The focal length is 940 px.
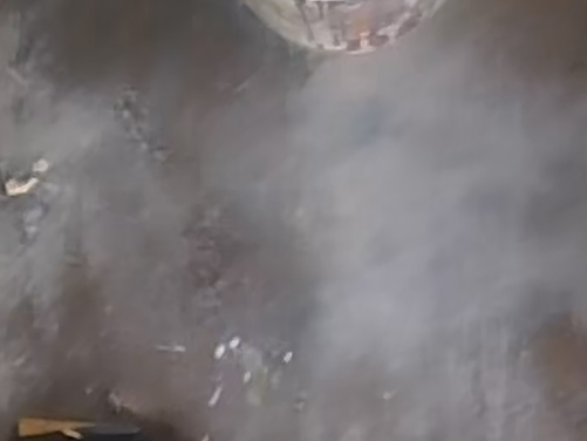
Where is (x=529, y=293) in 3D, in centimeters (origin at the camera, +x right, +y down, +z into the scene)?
(25.3, 7.9, 100.2)

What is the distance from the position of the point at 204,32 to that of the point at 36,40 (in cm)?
20.6

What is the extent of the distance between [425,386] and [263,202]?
0.890 ft

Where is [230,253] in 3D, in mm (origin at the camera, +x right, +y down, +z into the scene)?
(-71, 38, 1051)

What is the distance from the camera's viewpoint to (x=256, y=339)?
1035mm

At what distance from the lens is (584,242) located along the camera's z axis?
1006 mm

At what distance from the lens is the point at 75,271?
106.4 centimetres

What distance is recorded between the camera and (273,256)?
1.045 metres

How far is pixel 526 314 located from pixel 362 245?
0.628 ft

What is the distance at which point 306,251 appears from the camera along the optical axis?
1.040 metres

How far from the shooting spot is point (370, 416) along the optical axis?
1.003m

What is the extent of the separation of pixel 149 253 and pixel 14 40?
12.12 inches

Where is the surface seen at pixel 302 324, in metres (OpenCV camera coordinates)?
(0.010, 0.115, 1.032)

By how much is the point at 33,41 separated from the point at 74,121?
0.113 m

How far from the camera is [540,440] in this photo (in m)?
0.988

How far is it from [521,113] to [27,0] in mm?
589

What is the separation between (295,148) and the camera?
3.470ft

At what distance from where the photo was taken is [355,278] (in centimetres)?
102.9
